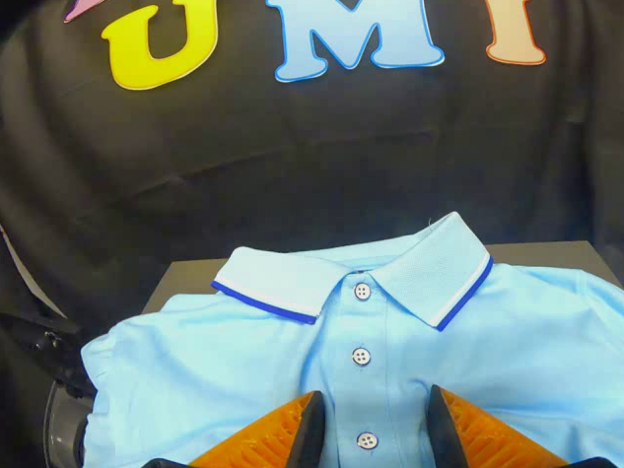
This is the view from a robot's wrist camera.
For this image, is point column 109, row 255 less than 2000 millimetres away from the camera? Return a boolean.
True
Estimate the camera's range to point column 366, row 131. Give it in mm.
Approx. 668 millimetres
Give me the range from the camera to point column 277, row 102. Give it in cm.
Approx. 66.3 centimetres
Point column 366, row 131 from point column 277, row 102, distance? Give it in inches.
Approx. 8.3 inches
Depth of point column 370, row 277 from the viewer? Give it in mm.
Approx. 199 millimetres
